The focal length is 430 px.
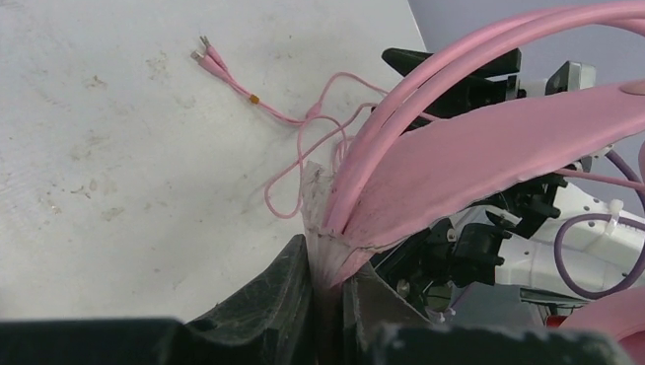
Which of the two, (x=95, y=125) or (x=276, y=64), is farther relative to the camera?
(x=276, y=64)

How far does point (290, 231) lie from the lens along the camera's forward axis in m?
0.569

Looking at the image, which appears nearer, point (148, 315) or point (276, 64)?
point (148, 315)

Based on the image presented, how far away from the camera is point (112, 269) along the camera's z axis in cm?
43.1

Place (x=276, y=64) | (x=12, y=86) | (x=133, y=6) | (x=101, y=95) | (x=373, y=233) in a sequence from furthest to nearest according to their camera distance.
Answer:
(x=276, y=64), (x=133, y=6), (x=101, y=95), (x=12, y=86), (x=373, y=233)

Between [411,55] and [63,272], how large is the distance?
378 millimetres

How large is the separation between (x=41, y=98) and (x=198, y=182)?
0.555 feet

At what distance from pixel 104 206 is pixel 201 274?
0.412 feet

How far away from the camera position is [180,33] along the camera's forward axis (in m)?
0.516

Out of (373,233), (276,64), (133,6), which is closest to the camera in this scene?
(373,233)

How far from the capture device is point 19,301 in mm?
381

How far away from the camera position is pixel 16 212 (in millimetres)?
390

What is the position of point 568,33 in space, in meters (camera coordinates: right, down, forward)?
(0.412, -0.250, 0.697)

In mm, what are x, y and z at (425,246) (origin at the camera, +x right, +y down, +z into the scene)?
(171, 105, 695)

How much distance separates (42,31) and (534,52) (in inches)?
28.50

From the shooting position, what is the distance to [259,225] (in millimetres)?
542

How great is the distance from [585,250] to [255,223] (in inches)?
15.77

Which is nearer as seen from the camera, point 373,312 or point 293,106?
point 373,312

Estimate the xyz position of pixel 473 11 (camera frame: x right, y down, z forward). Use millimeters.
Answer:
(282, -317, 787)

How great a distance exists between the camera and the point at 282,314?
0.264 ft

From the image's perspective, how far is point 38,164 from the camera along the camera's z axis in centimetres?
40.6

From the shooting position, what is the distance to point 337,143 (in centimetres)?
64.6

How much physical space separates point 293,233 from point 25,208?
29.4 centimetres
